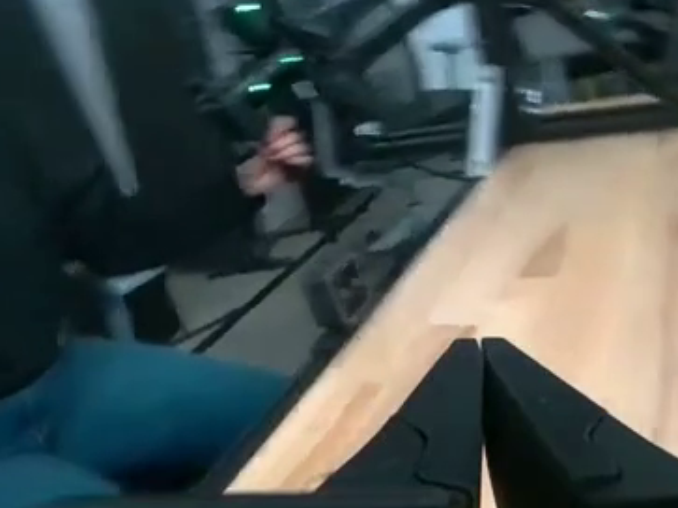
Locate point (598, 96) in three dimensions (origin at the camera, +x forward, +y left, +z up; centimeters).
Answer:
(73.5, -32.8, 20.0)

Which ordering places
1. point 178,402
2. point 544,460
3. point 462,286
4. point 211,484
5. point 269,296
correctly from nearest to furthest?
point 544,460
point 211,484
point 462,286
point 178,402
point 269,296

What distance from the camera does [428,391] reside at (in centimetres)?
8.1

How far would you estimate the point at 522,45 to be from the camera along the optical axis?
758mm

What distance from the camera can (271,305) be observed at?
2055mm

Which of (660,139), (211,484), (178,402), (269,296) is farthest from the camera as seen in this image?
(269,296)

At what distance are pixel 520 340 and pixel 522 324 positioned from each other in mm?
19

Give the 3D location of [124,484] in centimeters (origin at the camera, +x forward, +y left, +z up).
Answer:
(83.6, 27.6, -30.2)

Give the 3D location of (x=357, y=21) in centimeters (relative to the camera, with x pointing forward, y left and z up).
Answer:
(90.6, -3.0, 34.3)

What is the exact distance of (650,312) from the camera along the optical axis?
1.219 ft

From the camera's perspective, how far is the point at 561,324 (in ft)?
1.28

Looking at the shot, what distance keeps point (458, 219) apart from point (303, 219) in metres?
2.02

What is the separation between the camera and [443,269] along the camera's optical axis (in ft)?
1.69

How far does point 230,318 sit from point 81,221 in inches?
44.09

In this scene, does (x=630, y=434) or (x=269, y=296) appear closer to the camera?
(x=630, y=434)

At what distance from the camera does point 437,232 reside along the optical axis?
590mm

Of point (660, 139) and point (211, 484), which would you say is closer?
point (211, 484)

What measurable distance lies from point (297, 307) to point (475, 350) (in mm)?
1908

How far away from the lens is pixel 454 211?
2.070 feet

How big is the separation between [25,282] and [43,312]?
0.05 meters

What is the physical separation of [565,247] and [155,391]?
1.959 ft

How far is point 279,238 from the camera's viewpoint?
261.4 cm

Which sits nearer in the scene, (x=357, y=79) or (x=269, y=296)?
(x=357, y=79)
